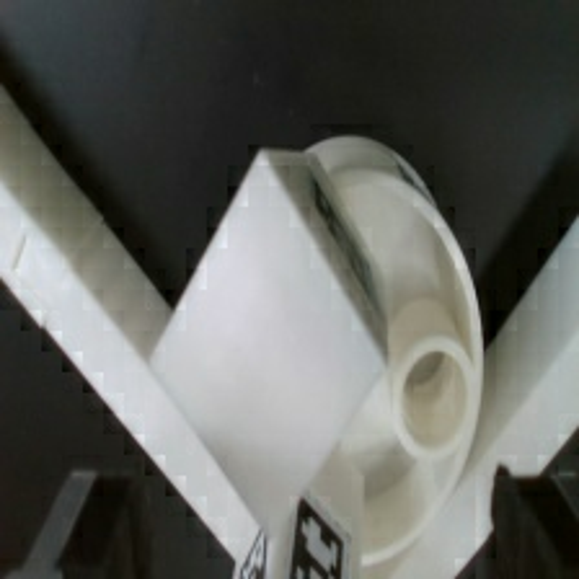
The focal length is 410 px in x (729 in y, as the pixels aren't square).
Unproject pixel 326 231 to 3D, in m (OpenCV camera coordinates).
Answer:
(0.007, -0.007, 0.090)

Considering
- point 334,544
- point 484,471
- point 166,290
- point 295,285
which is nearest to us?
point 295,285

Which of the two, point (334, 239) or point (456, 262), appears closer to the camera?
point (334, 239)

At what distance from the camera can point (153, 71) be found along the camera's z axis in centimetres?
16.7

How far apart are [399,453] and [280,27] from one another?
11.9 centimetres

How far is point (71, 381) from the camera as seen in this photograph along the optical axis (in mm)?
203

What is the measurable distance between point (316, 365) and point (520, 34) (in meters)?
0.130

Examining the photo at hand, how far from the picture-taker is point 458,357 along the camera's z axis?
15.8cm

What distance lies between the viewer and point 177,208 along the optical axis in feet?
0.590

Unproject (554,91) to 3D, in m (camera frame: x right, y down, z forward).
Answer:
(0.103, -0.043, 0.162)

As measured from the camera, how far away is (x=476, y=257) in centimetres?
17.9

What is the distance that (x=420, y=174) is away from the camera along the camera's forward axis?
17.2 centimetres

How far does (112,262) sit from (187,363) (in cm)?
10.7

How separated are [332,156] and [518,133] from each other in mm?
76

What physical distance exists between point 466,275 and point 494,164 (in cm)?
3.9

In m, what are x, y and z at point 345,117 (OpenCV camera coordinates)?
(0.021, -0.039, 0.168)

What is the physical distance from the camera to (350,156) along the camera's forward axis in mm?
157

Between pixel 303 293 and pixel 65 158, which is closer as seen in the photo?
pixel 303 293

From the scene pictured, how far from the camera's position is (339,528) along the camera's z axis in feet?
0.493

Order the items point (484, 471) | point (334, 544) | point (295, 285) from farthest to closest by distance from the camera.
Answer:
point (484, 471)
point (334, 544)
point (295, 285)

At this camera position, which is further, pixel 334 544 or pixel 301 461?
pixel 334 544

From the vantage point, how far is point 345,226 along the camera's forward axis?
115 millimetres

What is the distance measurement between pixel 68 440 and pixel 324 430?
17.8cm
